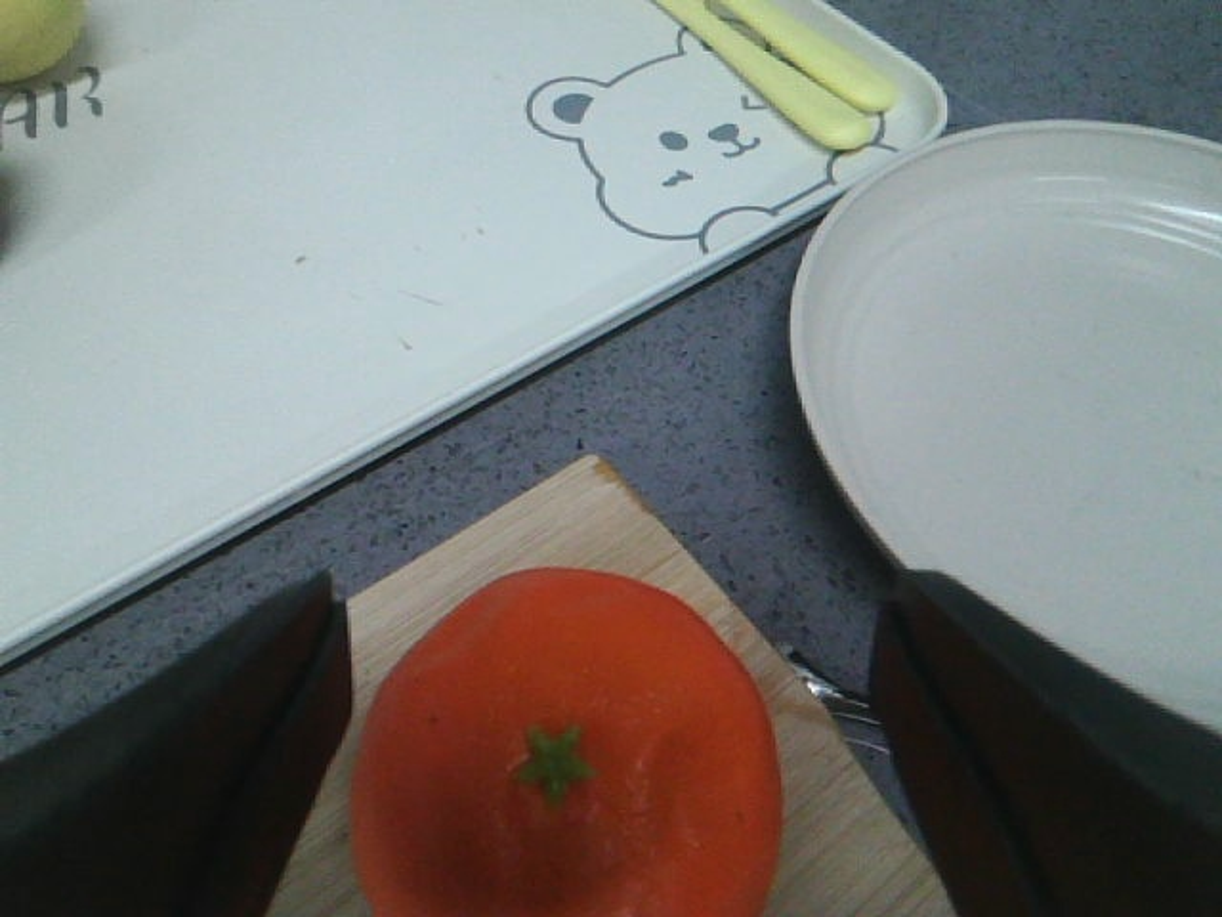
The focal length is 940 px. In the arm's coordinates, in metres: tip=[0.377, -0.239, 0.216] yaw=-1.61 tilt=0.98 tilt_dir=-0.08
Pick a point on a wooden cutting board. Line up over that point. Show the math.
Wooden cutting board: at (850, 860)
Where the gripper would land: (594, 741)
Error right in the image ≈ 0.053 m
Error up in the image ≈ -0.004 m
Image right, in the arm's axes = (cos(yaw), sin(yaw)) = (cos(-1.61), sin(-1.61)) = (-0.039, -0.999)
Image up, in the arm's axes = (-sin(yaw), cos(yaw)) = (0.999, -0.039)
Move = error right × image right + error up × image up = 0.053 × (-0.039, -0.999) + (-0.004) × (0.999, -0.039) = (-0.006, -0.053) m
Goal = tip + move = (0.377, -0.239) + (-0.006, -0.053) = (0.371, -0.292) m
Length of the move = √((-0.006)² + (-0.053)²) = 0.053 m
Already lined up (within 0.02 m)? 0.053 ≥ 0.02, so no
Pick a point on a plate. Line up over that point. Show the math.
Plate: at (1007, 316)
Where the gripper would land: (594, 741)
Error right in the image ≈ 0.124 m
Error up in the image ≈ 0.147 m
Image right, in the arm's axes = (cos(yaw), sin(yaw)) = (cos(-1.61), sin(-1.61)) = (-0.039, -0.999)
Image up, in the arm's axes = (-sin(yaw), cos(yaw)) = (0.999, -0.039)
Move = error right × image right + error up × image up = 0.124 × (-0.039, -0.999) + 0.147 × (0.999, -0.039) = (0.142, -0.130) m
Goal = tip + move = (0.377, -0.239) + (0.142, -0.130) = (0.519, -0.369) m
Length of the move = √(0.142² + (-0.130)²) = 0.193 m
Already lined up (within 0.02 m)? 0.193 ≥ 0.02, so no
